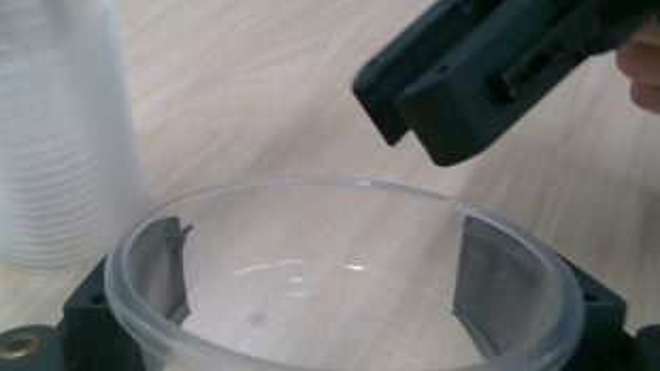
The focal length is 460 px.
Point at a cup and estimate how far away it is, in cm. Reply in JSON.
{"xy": [348, 312], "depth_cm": 17.5}
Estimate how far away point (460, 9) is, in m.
0.134
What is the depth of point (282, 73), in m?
0.300
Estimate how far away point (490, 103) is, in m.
0.108
